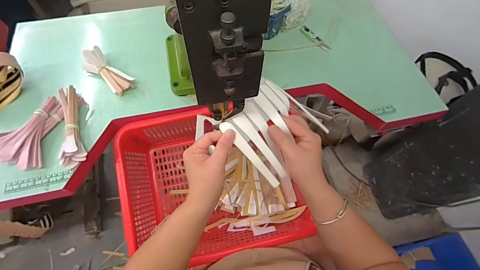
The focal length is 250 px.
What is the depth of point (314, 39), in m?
0.675
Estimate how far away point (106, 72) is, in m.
0.562
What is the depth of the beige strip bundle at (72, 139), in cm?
51.8
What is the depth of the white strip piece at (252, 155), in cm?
38.1
